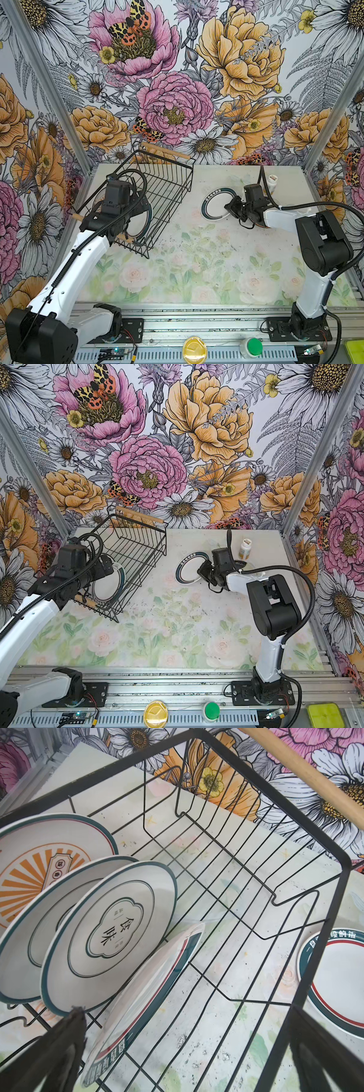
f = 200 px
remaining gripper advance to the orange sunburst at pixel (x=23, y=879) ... 129 mm.
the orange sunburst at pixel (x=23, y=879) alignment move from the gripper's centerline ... Left: 158 mm, up: 18 mm.
